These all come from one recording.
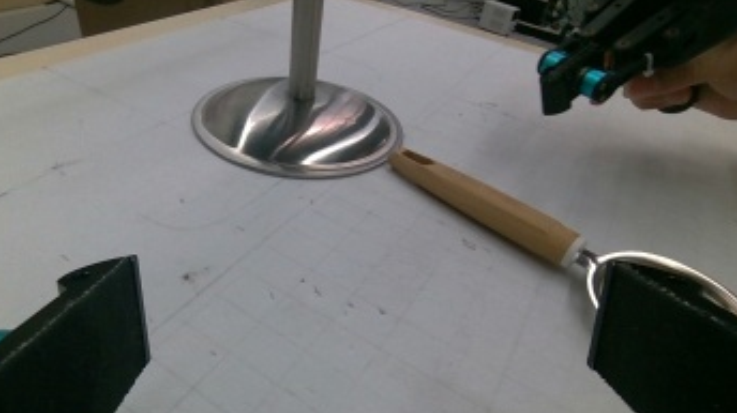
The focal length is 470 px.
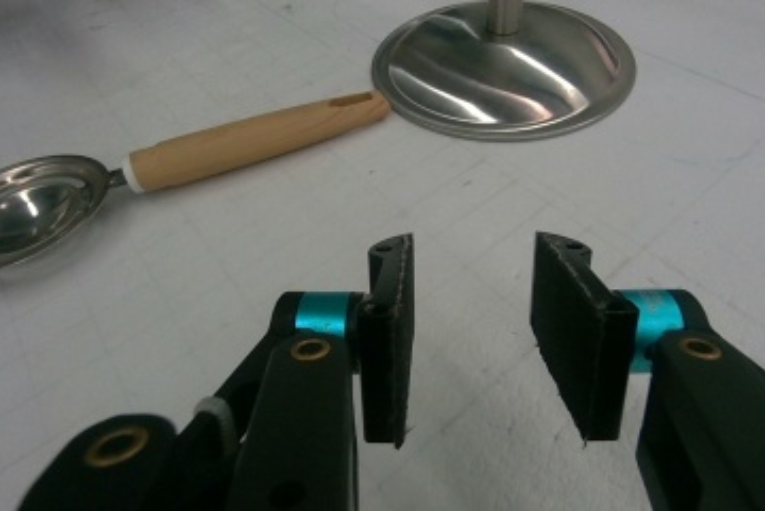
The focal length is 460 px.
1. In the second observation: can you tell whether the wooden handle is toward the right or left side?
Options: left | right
left
